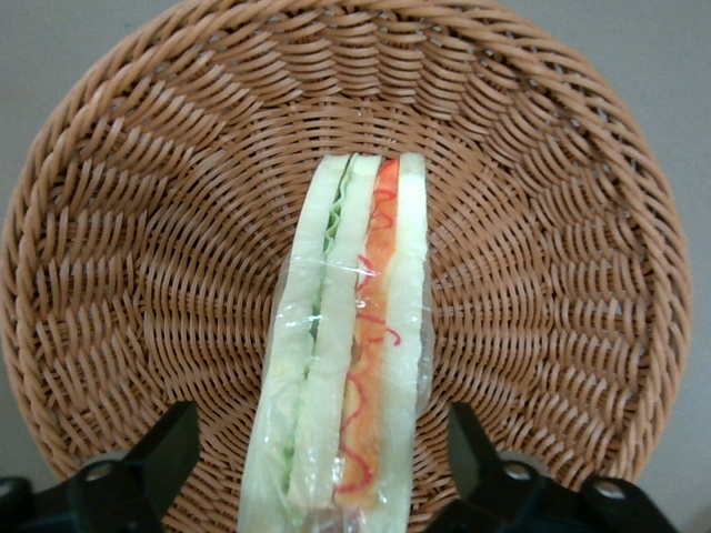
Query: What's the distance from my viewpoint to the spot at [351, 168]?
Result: About 0.183 meters
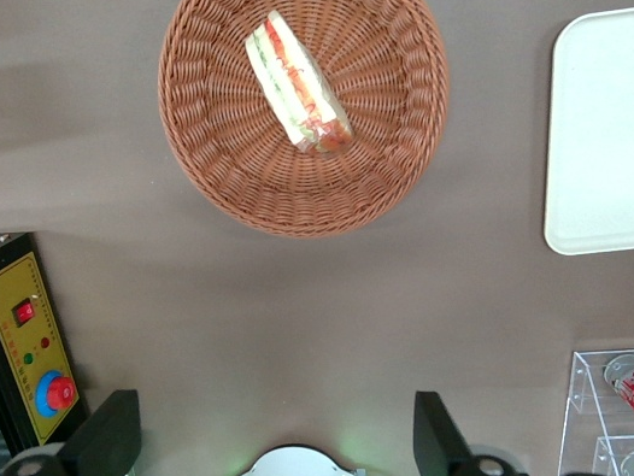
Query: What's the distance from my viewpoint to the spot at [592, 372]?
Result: About 0.624 meters
